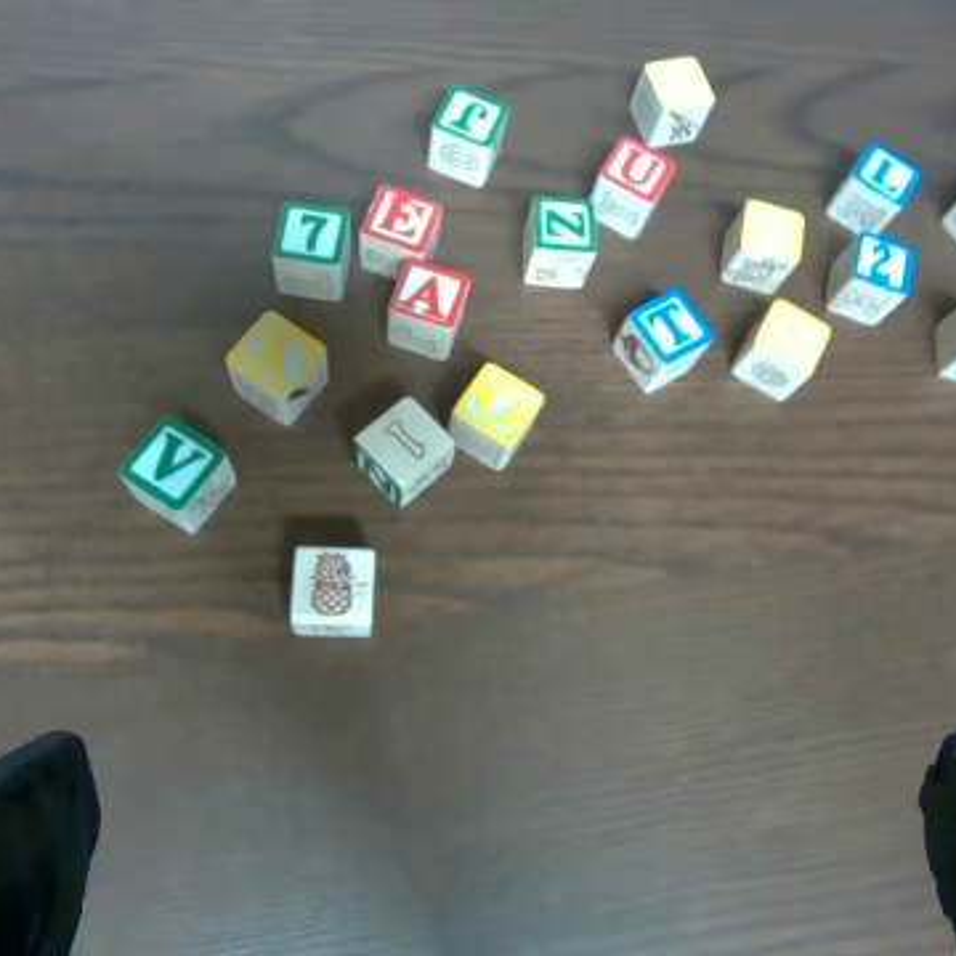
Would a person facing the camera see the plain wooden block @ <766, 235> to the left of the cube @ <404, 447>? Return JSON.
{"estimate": "yes"}

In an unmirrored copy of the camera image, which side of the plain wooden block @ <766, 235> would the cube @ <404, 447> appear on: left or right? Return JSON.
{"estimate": "left"}

